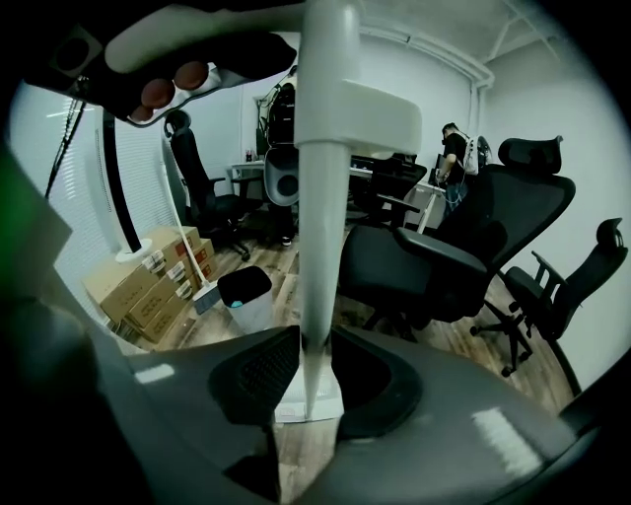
Q1. Quick one: depth of the trash can @ (246, 318)?
A1. About 605 millimeters.

Q2. How far does point (429, 338) lie from the point of view of this shot?
A2. About 692 millimeters.

Q3. How far is point (246, 219) from me, looking through this camera?
A3. About 2015 millimeters.

Q4. I need to know if point (217, 303) is closer than 2000 millimeters to the camera. Write 1 for yes and 0 for no.
A4. 1

